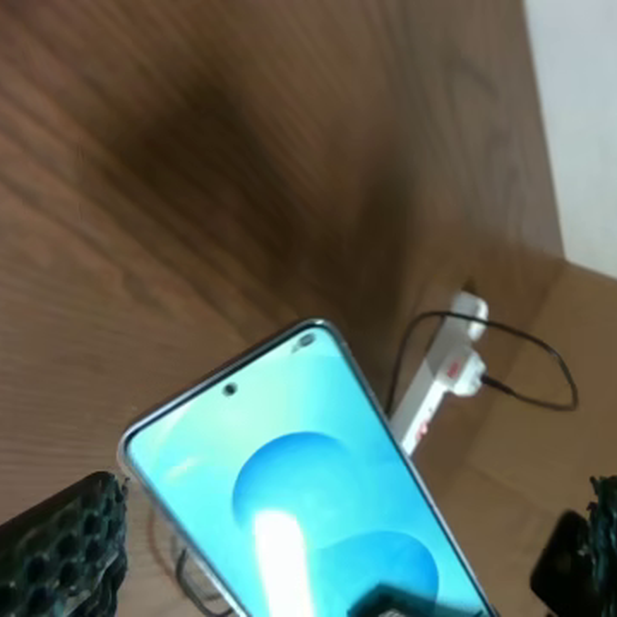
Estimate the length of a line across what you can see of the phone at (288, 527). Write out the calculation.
Physical size ~ 6.9 cm
Endpoints: (209, 571), (408, 461)
Size in the image = sqrt((408 - 209)**2 + (571 - 461)**2) = 227 px
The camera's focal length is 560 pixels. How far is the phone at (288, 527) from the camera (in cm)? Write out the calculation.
Depth = focal length * physical size / size in the image = 560 * 6.9 / 227 = 17.0 cm
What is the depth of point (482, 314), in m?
0.637
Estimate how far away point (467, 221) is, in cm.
55.9
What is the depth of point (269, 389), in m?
0.160
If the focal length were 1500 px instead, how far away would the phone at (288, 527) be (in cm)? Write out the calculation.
Depth = focal length * physical size / size in the image = 1500 * 6.9 / 227 = 45.6 cm
